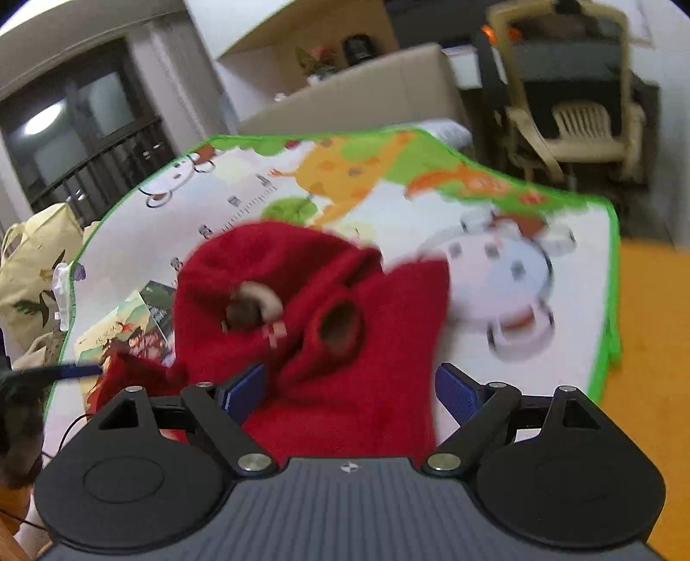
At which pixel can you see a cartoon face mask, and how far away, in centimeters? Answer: The camera can't see the cartoon face mask from here.
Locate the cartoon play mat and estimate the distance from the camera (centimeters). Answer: (509, 276), 30.7 centimetres
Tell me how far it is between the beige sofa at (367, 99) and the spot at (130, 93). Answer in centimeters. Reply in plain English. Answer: Around 223.5 centimetres.
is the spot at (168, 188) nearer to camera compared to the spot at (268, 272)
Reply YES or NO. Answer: NO.
